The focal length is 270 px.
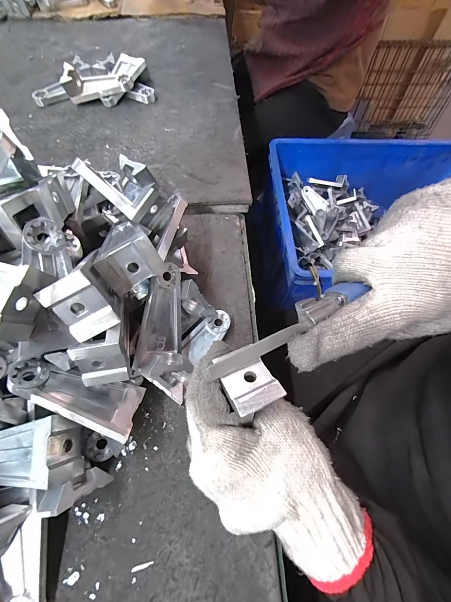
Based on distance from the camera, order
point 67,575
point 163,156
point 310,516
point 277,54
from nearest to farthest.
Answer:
point 310,516, point 67,575, point 163,156, point 277,54

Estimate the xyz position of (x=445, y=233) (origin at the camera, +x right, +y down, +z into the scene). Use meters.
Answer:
(0.138, -0.043, 0.171)

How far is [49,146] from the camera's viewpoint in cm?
38.5

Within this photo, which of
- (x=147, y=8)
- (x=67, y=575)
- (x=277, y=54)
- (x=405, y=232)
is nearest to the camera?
(x=405, y=232)

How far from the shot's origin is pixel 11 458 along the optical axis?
0.625 feet

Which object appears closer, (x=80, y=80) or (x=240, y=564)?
(x=240, y=564)

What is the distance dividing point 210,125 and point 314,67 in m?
0.448

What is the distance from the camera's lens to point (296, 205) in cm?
78.4

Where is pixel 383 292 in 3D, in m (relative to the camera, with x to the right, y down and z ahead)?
(0.103, -0.006, 0.178)

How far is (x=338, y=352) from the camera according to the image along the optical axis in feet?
0.584

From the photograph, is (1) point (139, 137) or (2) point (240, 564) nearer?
(2) point (240, 564)

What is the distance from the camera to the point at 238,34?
41.38 inches

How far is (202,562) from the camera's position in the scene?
8.05 inches

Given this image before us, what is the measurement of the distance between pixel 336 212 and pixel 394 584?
2.419 feet

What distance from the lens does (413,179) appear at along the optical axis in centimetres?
76.3

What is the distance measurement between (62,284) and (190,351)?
13.1 cm

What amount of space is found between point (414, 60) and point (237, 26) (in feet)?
2.713

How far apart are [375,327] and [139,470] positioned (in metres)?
0.216

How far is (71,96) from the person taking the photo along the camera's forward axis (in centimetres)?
40.9

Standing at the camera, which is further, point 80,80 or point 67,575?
point 80,80

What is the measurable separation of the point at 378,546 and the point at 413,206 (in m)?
0.219

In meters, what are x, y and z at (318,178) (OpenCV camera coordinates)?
(0.264, -0.350, 0.777)

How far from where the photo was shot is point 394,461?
0.889ft
